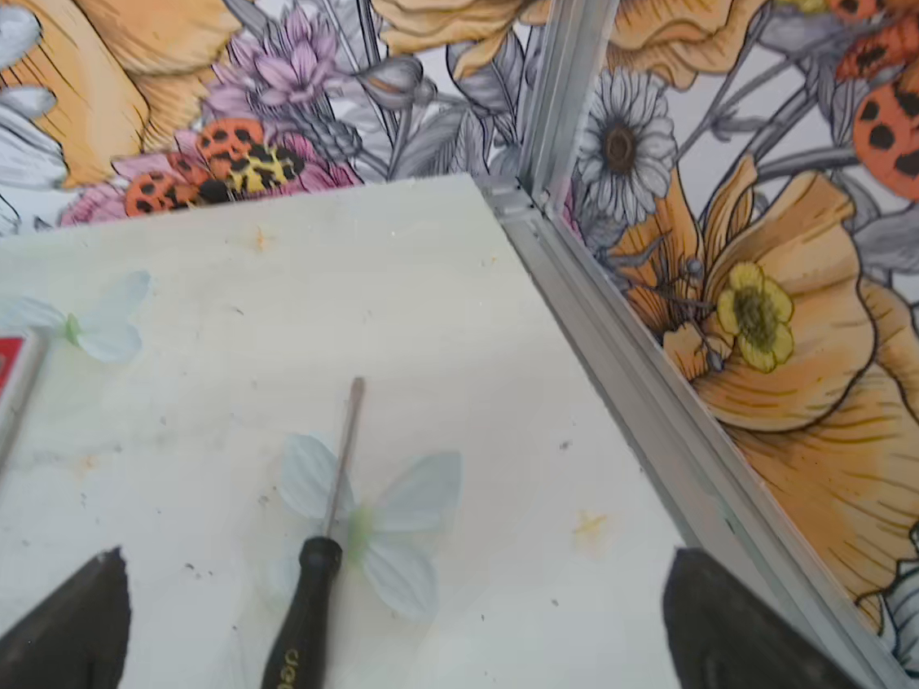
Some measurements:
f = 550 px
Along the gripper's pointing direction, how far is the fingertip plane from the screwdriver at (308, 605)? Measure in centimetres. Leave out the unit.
9.8
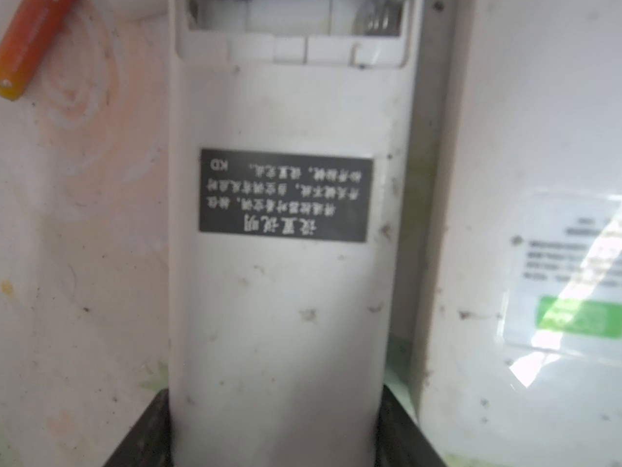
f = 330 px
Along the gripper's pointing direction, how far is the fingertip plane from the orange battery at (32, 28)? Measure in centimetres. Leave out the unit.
5.3
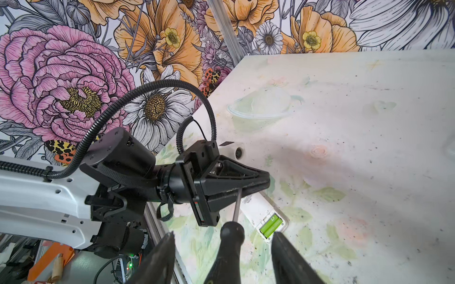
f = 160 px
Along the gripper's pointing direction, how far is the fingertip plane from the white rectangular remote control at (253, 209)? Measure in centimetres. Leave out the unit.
18.9
